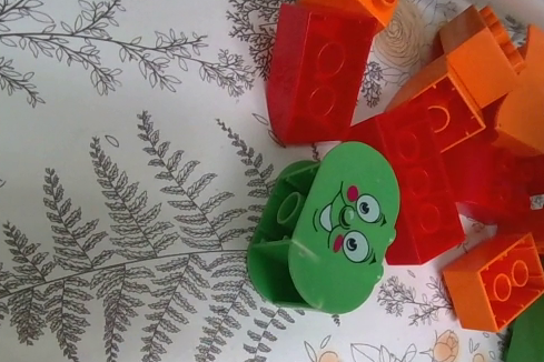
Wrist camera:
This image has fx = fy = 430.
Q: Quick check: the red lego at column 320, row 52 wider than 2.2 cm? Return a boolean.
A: True
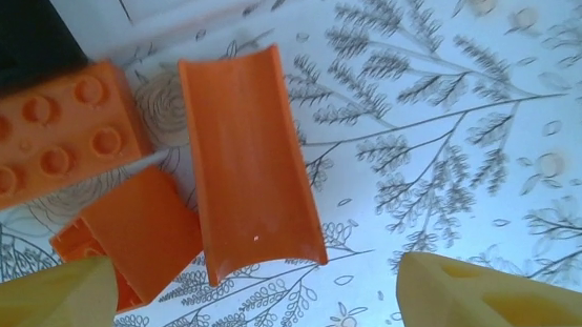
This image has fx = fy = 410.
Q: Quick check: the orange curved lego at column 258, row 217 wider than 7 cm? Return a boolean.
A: False
